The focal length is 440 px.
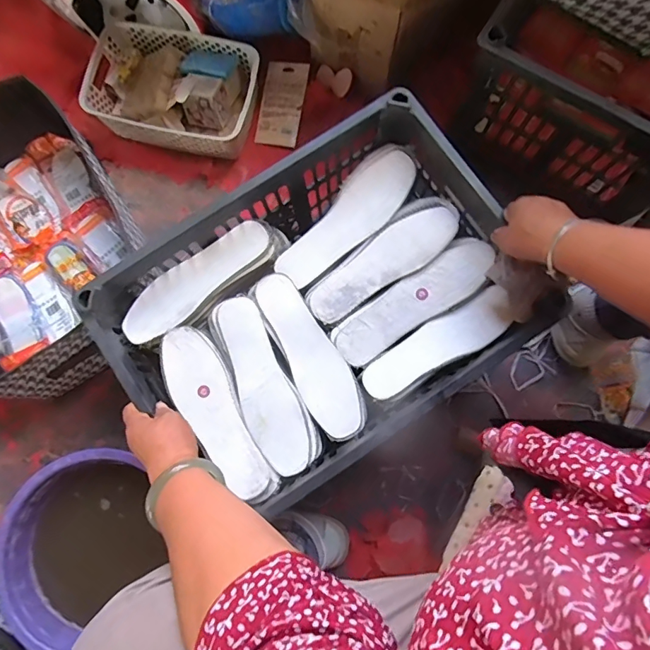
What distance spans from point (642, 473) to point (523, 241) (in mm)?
289

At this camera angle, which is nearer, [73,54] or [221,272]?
[221,272]

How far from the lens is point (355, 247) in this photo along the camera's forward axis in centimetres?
60.1

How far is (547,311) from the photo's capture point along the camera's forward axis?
1.657 feet

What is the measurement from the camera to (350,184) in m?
0.594

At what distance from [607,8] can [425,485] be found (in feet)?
2.337

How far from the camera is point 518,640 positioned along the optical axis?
0.585ft

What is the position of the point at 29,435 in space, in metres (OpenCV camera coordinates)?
(-0.523, 0.196, 0.782)

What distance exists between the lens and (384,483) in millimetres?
749

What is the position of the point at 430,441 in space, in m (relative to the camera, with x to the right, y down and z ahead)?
(0.179, 0.197, 0.749)

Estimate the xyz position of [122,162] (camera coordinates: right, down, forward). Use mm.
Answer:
(-403, -325, 881)

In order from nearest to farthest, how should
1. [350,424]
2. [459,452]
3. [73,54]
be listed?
[350,424]
[459,452]
[73,54]

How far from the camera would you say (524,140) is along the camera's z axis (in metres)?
0.704

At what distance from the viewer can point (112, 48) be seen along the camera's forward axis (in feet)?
2.792

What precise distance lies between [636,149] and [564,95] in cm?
12.2

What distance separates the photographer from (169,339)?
0.546 meters

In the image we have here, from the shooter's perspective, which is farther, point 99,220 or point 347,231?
point 99,220

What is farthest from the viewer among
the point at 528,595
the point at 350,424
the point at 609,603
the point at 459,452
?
the point at 459,452

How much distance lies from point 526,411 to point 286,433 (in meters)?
0.442

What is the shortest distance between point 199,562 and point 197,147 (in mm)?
707

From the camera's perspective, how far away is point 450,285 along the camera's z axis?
1.883ft

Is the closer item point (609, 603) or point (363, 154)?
point (609, 603)

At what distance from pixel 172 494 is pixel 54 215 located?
64.5 centimetres
